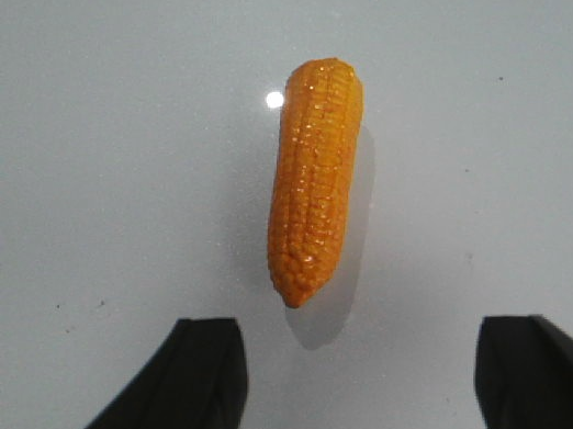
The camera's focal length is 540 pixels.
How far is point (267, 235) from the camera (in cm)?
30.4
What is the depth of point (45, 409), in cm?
27.4
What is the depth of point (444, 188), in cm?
31.0
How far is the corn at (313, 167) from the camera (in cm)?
28.6
